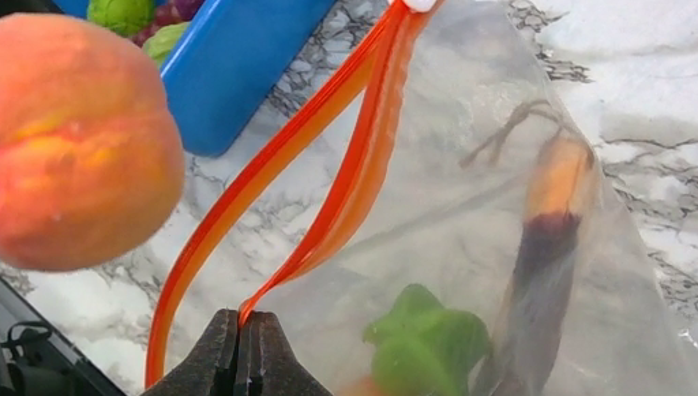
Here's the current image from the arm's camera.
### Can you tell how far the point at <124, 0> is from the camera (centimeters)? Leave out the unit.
60.9

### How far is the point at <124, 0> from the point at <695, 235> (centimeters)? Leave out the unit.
54.6

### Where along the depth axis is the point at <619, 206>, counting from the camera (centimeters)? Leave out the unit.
38.4

